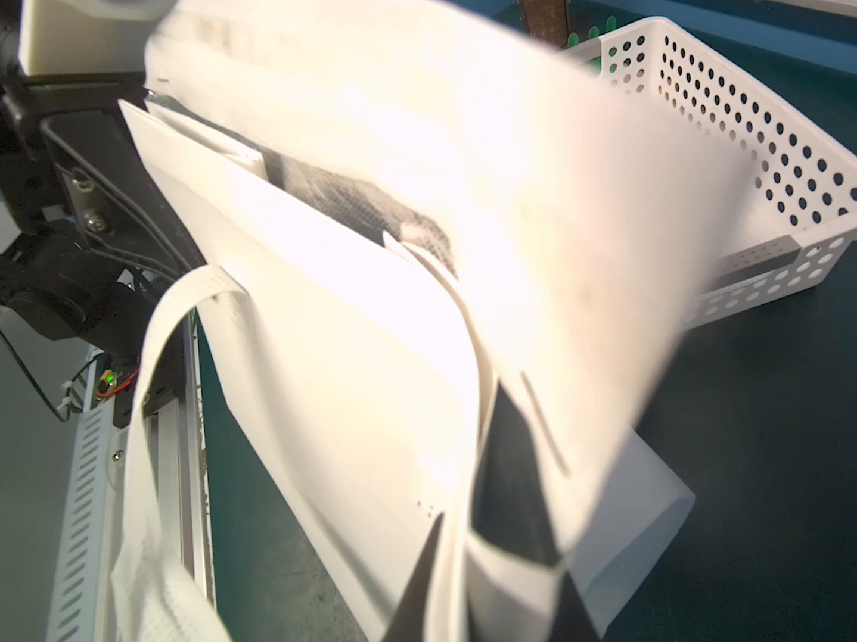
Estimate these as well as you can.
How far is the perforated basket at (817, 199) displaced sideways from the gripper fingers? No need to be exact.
24 cm to the right.
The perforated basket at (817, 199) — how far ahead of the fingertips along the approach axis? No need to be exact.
23 cm.
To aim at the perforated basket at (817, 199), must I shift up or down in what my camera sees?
Up.
